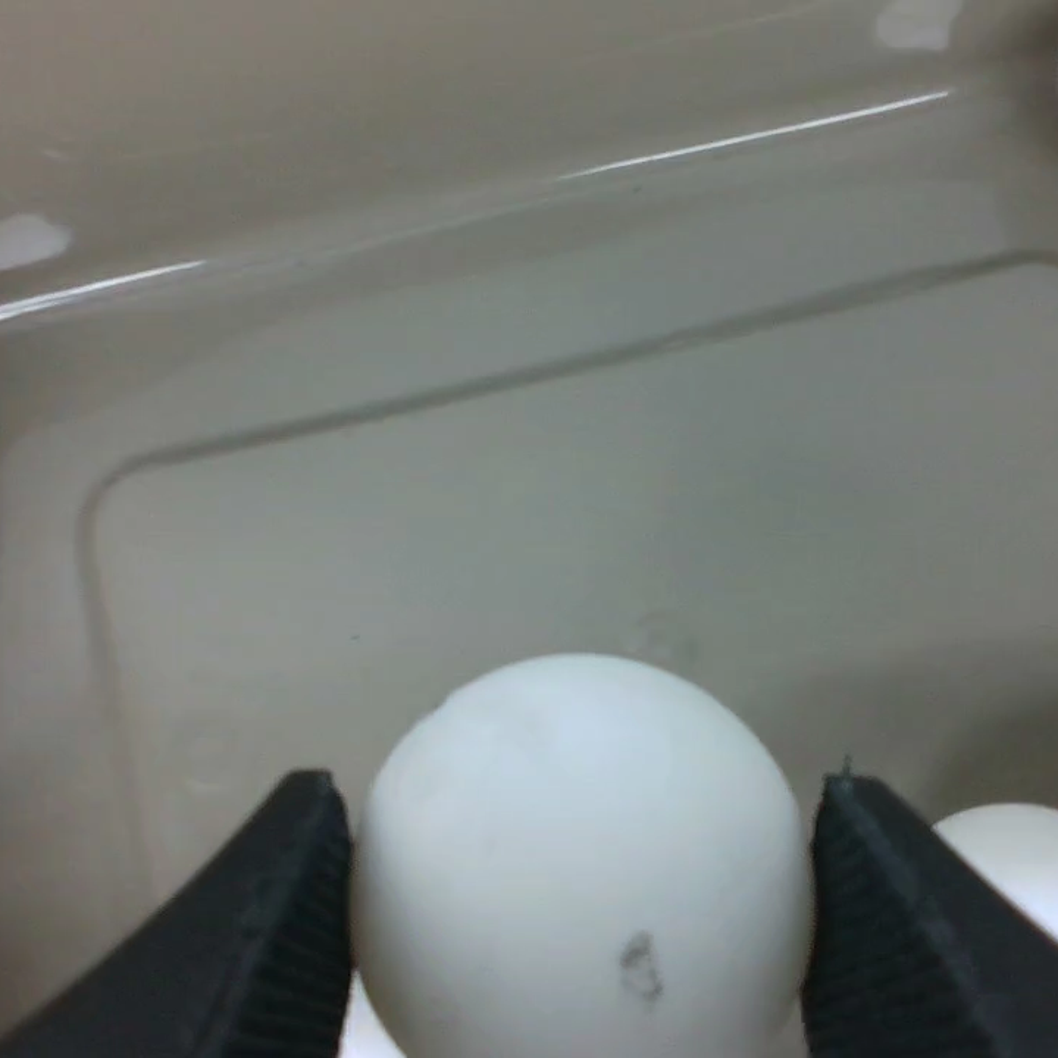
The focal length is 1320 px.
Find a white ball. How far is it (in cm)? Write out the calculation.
Location: (584, 898)
Edges: (357, 856), (807, 856)
Span in the image = 807 - 357 = 450 px
Physical span ≈ 3.5 cm
Distance = focal length × physical span / span in the image = 1320 × 3.5 / 450 = 10.3 cm
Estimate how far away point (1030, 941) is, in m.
0.087
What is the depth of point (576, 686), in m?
0.103
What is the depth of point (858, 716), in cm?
20.8
